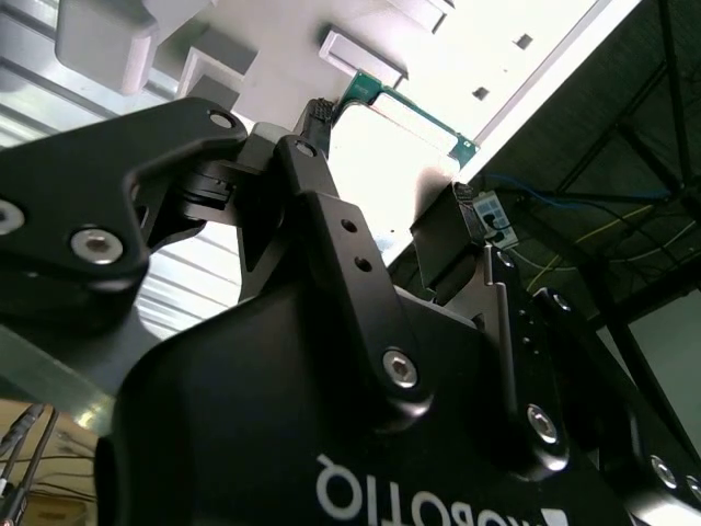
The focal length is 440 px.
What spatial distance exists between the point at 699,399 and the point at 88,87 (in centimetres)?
137.1

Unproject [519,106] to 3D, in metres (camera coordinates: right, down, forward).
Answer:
(0.123, -0.111, 0.309)

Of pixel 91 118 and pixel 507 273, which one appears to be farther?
pixel 91 118

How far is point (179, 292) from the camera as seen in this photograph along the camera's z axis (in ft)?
1.54

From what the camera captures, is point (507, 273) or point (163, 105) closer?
point (163, 105)

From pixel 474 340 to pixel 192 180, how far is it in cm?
7.6

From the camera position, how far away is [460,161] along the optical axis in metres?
0.16

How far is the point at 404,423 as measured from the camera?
67 mm

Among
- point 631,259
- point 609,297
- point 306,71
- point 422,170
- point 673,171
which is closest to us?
point 422,170

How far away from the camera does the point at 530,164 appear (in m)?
1.25

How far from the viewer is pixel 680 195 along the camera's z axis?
1.02 metres

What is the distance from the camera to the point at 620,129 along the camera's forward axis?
3.745 feet

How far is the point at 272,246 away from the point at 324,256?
26 mm

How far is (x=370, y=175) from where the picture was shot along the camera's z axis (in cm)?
15.2

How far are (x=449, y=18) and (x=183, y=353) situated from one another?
277mm

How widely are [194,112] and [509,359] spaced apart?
89 millimetres

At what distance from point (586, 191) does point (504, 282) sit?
1381 mm

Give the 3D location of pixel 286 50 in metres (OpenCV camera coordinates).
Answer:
(-0.041, -0.138, 0.284)

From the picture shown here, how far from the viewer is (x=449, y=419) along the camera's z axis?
0.254 feet

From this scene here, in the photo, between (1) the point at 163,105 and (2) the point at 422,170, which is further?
(2) the point at 422,170

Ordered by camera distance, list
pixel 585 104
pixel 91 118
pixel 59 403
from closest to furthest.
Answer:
1. pixel 59 403
2. pixel 91 118
3. pixel 585 104

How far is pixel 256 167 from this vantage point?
11.1 centimetres

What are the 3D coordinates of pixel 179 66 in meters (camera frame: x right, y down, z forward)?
(-0.116, -0.134, 0.295)
